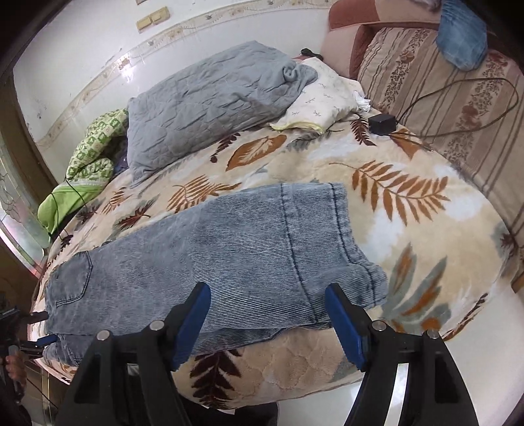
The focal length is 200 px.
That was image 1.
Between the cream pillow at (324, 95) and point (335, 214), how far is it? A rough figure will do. About 40 centimeters.
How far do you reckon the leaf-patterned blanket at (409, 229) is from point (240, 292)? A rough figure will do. About 20 centimeters.
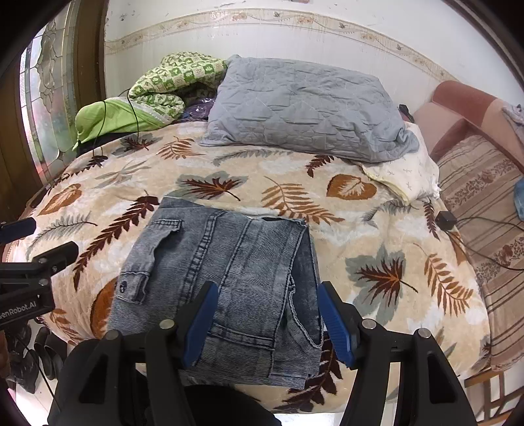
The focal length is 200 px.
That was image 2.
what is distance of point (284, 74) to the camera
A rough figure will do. About 50 centimeters.
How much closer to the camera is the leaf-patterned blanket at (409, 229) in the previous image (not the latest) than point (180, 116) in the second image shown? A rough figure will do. 41 centimeters.
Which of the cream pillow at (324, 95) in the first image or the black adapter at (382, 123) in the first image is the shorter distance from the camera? The black adapter.
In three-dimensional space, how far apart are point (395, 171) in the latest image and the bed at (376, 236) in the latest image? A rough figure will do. About 29 centimeters.
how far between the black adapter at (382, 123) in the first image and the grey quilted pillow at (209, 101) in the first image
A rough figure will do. About 44 centimeters.
